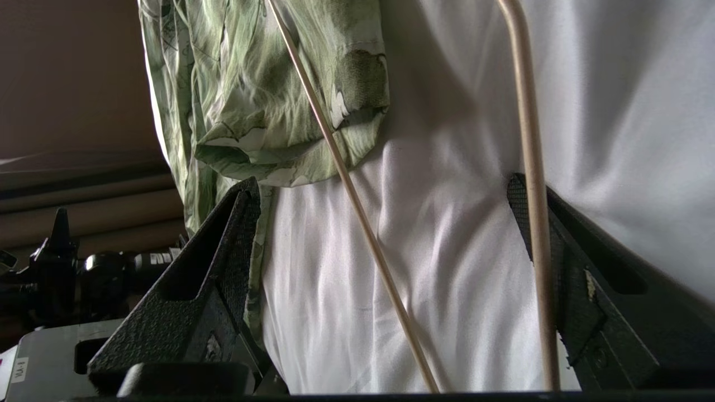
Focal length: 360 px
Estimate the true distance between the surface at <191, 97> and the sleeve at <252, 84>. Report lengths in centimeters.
24.4 centimeters.
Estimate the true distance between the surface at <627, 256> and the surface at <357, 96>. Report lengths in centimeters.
8.8 centimeters.
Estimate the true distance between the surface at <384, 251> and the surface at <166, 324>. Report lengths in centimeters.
10.4 centimeters.
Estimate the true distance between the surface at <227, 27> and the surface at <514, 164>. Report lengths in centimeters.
26.7 centimeters.
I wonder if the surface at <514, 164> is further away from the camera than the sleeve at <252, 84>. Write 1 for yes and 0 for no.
0
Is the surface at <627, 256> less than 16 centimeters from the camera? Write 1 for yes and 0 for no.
1
